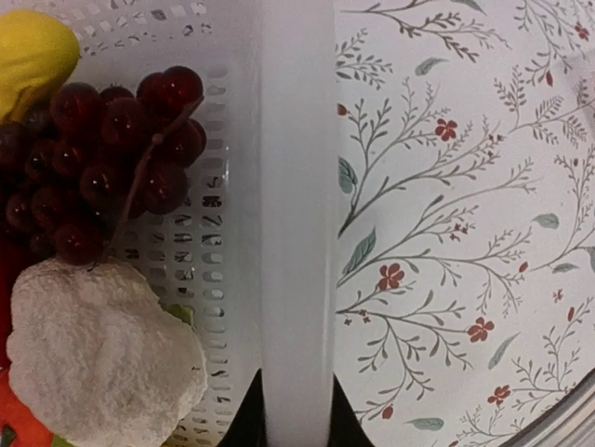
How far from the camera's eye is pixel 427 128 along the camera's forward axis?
0.159m

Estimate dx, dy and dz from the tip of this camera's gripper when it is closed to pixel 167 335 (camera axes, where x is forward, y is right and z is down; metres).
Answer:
(0.022, -0.052, -0.005)

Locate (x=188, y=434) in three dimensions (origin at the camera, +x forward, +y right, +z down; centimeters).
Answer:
(16.2, -6.8, 13.6)

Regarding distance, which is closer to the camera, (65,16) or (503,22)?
(65,16)

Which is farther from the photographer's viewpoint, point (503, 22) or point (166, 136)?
point (503, 22)

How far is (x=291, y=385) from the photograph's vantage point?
6.0 cm

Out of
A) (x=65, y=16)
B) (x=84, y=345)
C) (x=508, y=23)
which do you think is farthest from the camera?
(x=508, y=23)

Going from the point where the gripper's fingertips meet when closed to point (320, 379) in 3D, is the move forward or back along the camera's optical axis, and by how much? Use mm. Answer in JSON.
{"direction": "back", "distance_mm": 33}

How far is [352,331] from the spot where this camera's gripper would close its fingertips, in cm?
8.0

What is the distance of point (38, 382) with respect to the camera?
84 mm

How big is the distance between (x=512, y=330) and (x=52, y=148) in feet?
0.882

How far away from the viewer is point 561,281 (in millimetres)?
163

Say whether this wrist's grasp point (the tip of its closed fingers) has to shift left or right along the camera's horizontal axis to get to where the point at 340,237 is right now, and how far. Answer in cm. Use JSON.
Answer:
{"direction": "right", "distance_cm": 2.4}

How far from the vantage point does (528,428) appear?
17.0 centimetres

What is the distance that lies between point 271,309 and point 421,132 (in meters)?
0.140

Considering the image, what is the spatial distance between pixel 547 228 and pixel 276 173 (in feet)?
0.643

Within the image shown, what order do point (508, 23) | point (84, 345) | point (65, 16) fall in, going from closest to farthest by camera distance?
point (84, 345) < point (65, 16) < point (508, 23)

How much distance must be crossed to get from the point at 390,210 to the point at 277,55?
0.395 ft

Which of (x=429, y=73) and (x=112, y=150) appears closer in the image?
(x=112, y=150)

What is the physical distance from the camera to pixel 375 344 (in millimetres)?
167

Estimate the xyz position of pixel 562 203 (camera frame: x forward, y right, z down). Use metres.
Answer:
(0.160, 0.180, -0.011)

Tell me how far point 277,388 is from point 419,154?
0.142 meters

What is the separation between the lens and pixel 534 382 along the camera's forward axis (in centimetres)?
16.7

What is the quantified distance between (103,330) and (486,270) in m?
0.198

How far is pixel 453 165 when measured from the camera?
160 millimetres

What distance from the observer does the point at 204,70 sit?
6.20 inches

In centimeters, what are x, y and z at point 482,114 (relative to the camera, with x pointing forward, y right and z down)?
(15.8, 11.1, -6.2)
